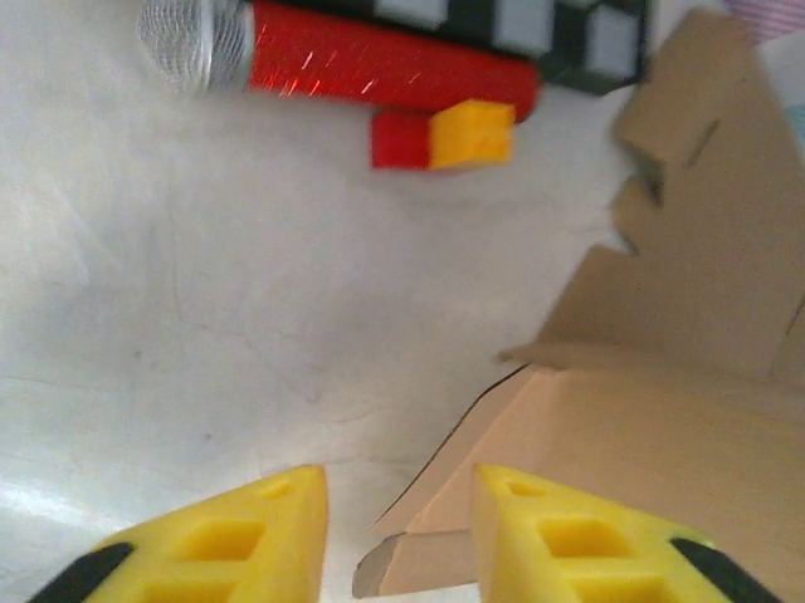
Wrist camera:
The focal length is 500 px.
> Should the gripper move to the right or to the left in order to pull away from the red-and-yellow block @ x=440, y=137?
left
> To reach the red-and-yellow block @ x=440, y=137, does the gripper need to move down or up in the image?
up
> The red microphone @ x=376, y=68 to the right of the gripper? (yes/no)
no
> do the fingertips overshoot the red-and-yellow block @ x=440, y=137 when the gripper goes 50 centimeters forward? (yes/no)
yes
